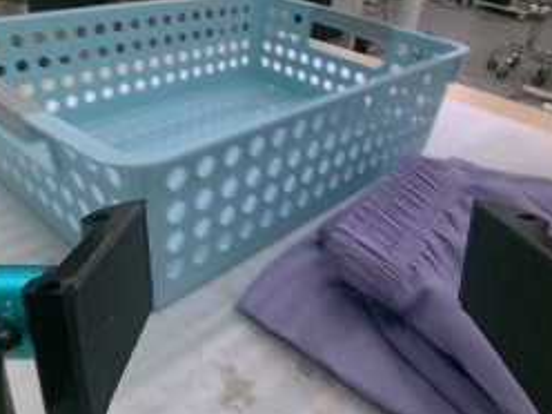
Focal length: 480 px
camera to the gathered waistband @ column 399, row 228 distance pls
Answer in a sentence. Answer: From where the picture was taken, the gathered waistband @ column 399, row 228 is about 243 millimetres away.
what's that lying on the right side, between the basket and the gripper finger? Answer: it's a purple piece of clothing with a gathered, stretchy-looking band.
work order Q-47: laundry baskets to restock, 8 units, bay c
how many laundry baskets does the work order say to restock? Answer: 8 units
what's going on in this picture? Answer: a light blue basket with round holes sits on a pale surface next to a crumpled purple piece of clothing, with black gripper fingers at both sides.
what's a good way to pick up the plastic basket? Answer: grip it by the rim or one of the handle openings and keep it level as you lift.
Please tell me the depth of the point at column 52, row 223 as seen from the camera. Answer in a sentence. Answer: The estimated depth of the point at column 52, row 223 from the camera is 260 millimetres.
